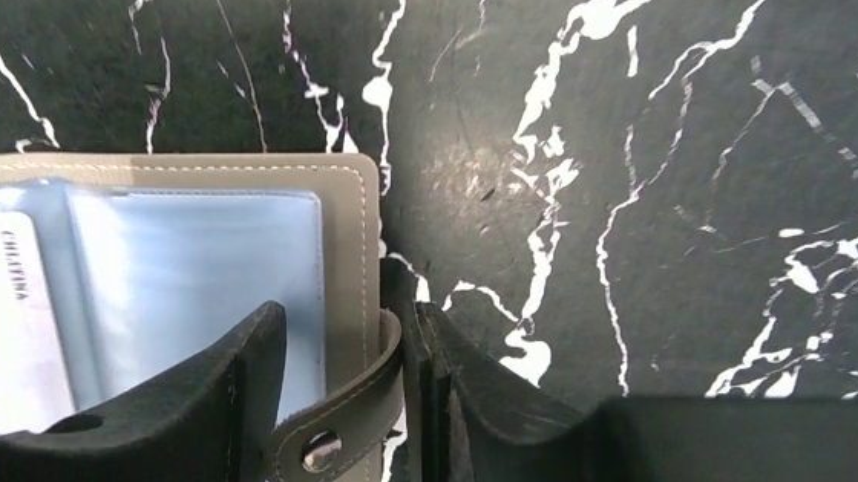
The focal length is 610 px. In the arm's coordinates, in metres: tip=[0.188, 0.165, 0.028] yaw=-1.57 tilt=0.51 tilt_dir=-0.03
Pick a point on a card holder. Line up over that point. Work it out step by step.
Card holder: at (325, 449)
Going straight down, the gripper lands at: (344, 293)
Offset right in the image ~ -0.003 m
Offset up in the image ~ -0.017 m
Image right, in the arm's axes = (cos(yaw), sin(yaw)) = (cos(-1.57), sin(-1.57)) = (0.001, -1.000)
Image up, in the arm's axes = (-sin(yaw), cos(yaw)) = (1.000, 0.001)
Move = offset right * image right + offset up * image up = -0.003 * (0.001, -1.000) + (-0.017) * (1.000, 0.001) = (-0.017, 0.003) m
New position = tip + move = (0.188, 0.165) + (-0.017, 0.003) = (0.171, 0.168) m
Length of the move = sqrt((-0.017)**2 + 0.003**2) = 0.017 m
Already lined up (within 0.02 m)? 0.017 < 0.02, so yes
